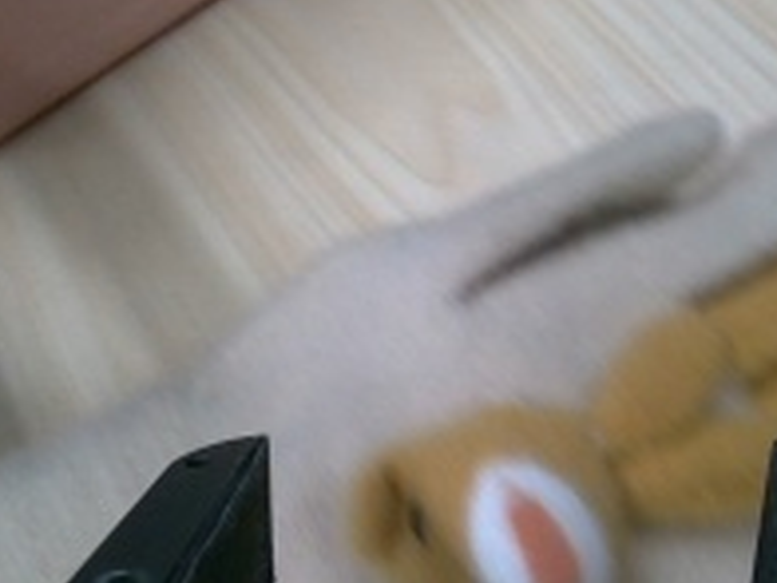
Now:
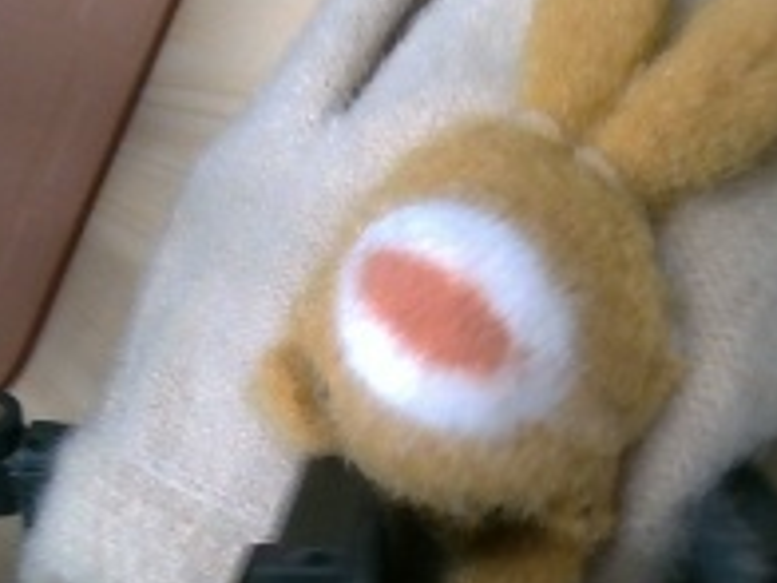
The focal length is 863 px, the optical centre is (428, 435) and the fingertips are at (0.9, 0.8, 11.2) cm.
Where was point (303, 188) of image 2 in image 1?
[415, 345]
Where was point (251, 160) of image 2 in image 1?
[383, 290]
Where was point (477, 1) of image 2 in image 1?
[583, 292]
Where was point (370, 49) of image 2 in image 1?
[501, 262]
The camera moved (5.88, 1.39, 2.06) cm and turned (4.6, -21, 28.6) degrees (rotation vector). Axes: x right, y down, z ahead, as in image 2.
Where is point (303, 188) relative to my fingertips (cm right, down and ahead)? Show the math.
In image 1: (415, 345)
Lens distortion: small
Corrected for the turn = (415, 345) rotated by (-4.6, 21, -28.6) degrees = (702, 347)
Disparity in x = 702 - 303 = 399 px
Pixels from centre = 702 - 428 = 274 px
Depth = (focal length * move right - pixels from centre * move ahead) / disparity = (863 * 5.88 - 274 * 2.06) / 399 = (5074.44 - 564.44) / 399 = 4510 / 399 = 11.3 cm
Right of the camera = (x - centre x) * depth / focal length = (303 - 428) * 11.3 / 863 = -1.6 cm
Down from the camera = (y - centre y) * depth / focal length = (188 - 435) * 11.3 / 863 = -3.2 cm
Offset = (right, down, depth) - fingertips = (-1.6, -3.2, 11.3) - (0.9, 0.8, 11.2) = (-2.5, -4.0, 0.1) cm
Between the fingers? no
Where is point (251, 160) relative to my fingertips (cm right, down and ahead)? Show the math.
In image 1: (383, 290)
Lens distortion: small
Corrected for the turn = (383, 290) rotated by (-4.6, 21, -28.6) degrees = (644, 315)
Disparity in x = 644 - 251 = 393 px
Pixels from centre = 644 - 428 = 216 px
Depth = (focal length * move right - pixels from centre * move ahead) / disparity = (863 * 5.88 - 216 * 2.06) / 393 = (5074.44 - 444.96) / 393 = 4629.48 / 393 = 11.8 cm
Right of the camera = (x - centre x) * depth / focal length = (251 - 428) * 11.8 / 863 = -2.4 cm
Down from the camera = (y - centre y) * depth / focal length = (160 - 435) * 11.8 / 863 = -3.8 cm
Offset = (right, down, depth) - fingertips = (-2.4, -3.8, 11.8) - (0.9, 0.8, 11.2) = (-3.3, -4.6, 0.6) cm
Between the fingers? no
